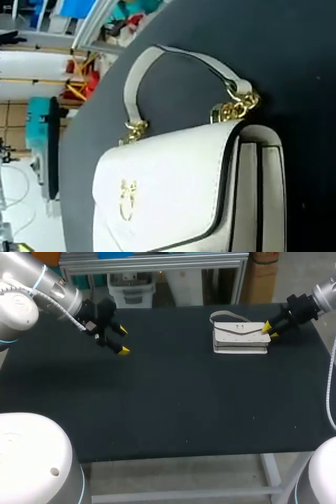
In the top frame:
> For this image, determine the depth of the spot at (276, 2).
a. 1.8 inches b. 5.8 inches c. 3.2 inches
b
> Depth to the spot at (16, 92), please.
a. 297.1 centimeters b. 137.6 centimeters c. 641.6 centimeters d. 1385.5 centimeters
a
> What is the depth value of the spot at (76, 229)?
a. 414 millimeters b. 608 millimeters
b
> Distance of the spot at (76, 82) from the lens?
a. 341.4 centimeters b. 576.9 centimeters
a
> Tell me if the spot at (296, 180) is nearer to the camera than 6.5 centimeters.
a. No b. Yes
a
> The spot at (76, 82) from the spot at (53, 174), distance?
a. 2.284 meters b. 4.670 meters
a
